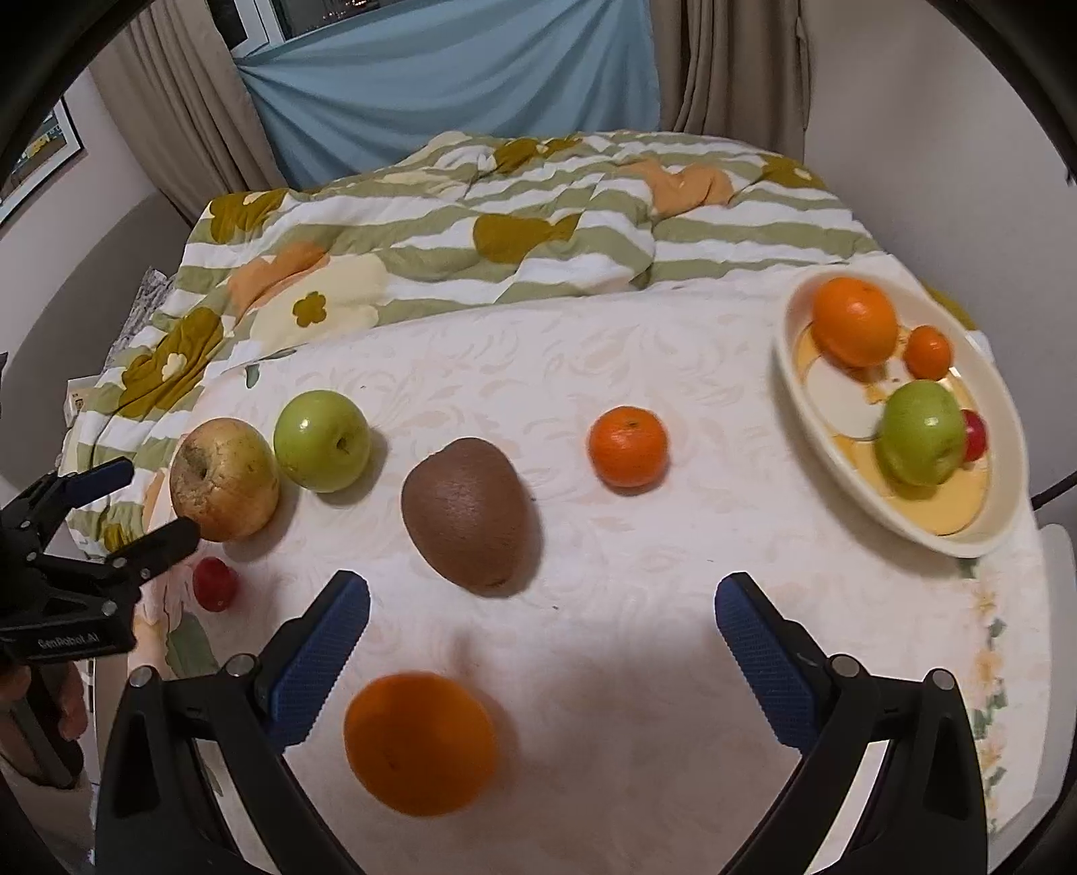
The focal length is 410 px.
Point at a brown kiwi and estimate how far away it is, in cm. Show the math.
Location: (462, 499)
Edge pixels: (435, 454), (505, 581)
Apparent size = √((505 − 435)² + (581 − 454)²) = 145 px
Real size ≈ 5.9 cm
Distance = focal length × real size / apparent size = 410 × 5.9 / 145 = 16.7 cm
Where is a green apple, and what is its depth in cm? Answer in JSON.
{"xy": [320, 435], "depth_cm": 17.9}
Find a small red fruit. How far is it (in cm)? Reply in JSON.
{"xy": [215, 581], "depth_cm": 17.5}
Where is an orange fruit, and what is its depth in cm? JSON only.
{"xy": [421, 742], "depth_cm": 10.7}
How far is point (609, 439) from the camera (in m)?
0.171
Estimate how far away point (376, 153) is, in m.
1.061
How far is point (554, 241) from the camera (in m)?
0.513
